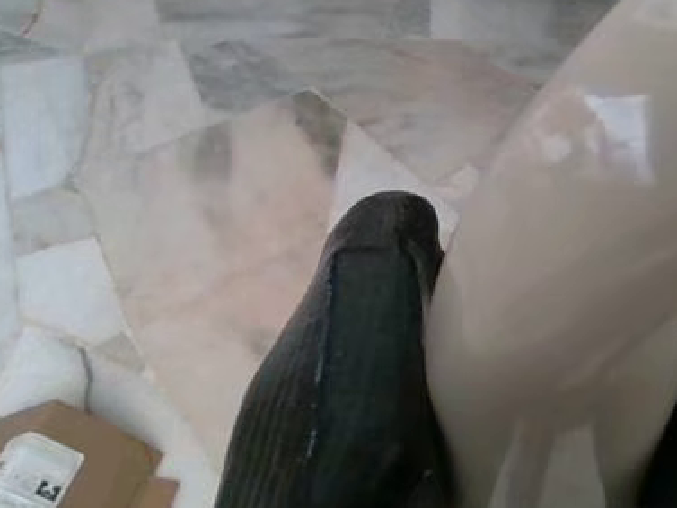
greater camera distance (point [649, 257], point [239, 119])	Point [239, 119].
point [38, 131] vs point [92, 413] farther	Point [38, 131].
